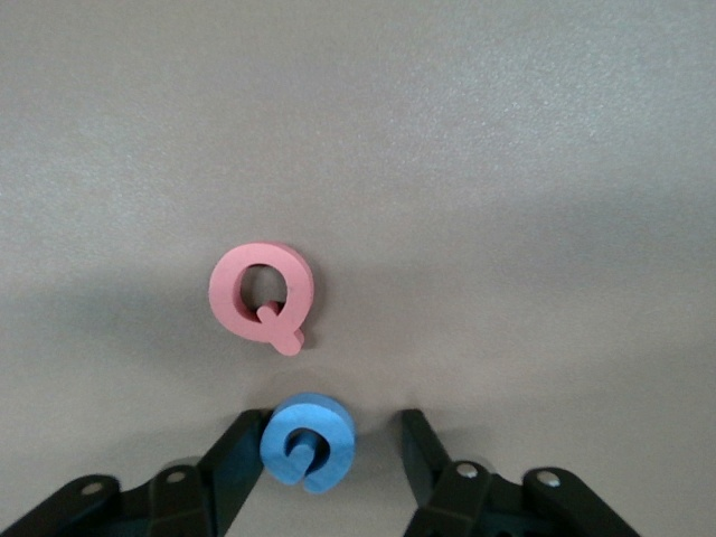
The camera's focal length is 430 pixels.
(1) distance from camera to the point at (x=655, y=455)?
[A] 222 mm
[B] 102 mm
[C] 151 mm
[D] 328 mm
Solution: C
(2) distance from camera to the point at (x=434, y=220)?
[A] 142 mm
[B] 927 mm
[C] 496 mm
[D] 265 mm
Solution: A
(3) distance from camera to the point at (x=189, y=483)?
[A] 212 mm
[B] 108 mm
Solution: B
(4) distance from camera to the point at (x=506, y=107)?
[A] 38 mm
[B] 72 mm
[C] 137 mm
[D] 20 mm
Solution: C
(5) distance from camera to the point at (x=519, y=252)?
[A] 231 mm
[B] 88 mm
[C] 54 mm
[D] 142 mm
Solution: D
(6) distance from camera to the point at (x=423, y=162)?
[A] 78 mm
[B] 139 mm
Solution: B
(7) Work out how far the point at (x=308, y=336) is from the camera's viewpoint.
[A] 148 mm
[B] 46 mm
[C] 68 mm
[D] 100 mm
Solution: A
